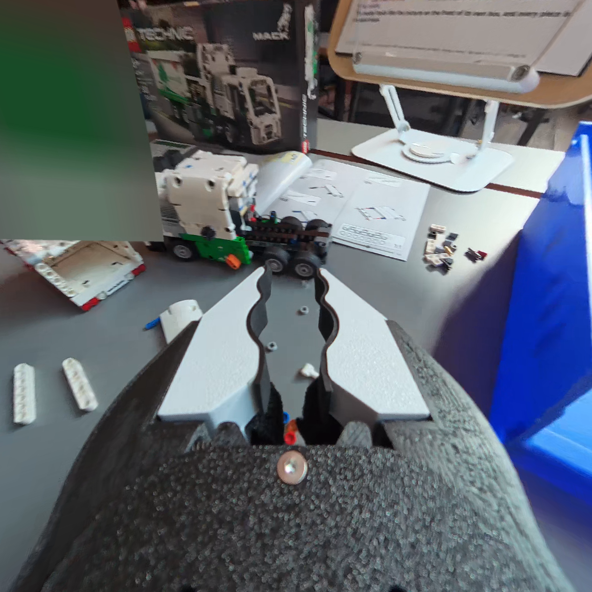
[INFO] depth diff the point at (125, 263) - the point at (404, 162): -0.145 m
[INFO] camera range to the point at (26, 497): 0.157 m
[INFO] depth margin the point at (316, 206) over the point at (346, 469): 0.293 m
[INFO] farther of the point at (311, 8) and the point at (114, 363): The point at (311, 8)
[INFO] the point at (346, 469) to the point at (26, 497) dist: 0.230 m
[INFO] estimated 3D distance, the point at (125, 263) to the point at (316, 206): 0.242 m
